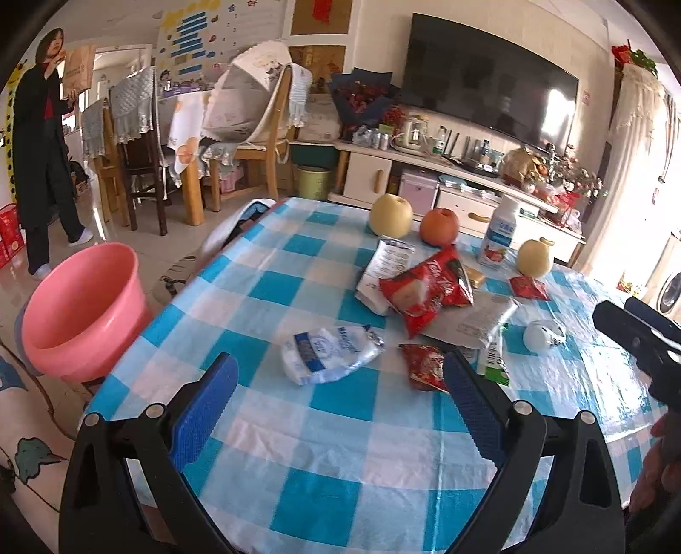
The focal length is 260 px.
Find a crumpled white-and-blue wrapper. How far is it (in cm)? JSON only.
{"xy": [330, 354], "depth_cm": 22.7}
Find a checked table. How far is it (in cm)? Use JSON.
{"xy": [341, 448], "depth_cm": 17.7}
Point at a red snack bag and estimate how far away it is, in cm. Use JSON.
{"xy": [426, 294], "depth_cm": 27.9}
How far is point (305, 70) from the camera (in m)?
1.103
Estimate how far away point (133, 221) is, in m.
1.218
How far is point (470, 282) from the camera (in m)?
0.357
